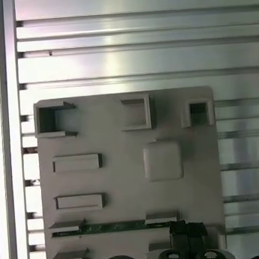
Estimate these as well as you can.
1. Checking: how far is the surface at (189, 242) from my camera right now?
a. 5 in
b. 3 in
a.
2. Checking: how far is the grey holder tray located at (124, 192) from my camera right now?
a. 7 in
b. 14 in
b.
3. Checking: how far is the surface at (81, 159) from my camera right now?
a. 14 in
b. 7 in
c. 61 in
d. 29 in
a.
4. Checking: how far is the surface at (146, 15) from my camera right now?
a. 15 in
b. 31 in
c. 7 in
d. 3 in
a.
5. Checking: how far is the surface at (62, 13) from my camera right now?
a. 8 in
b. 5 in
c. 27 in
d. 15 in
d.
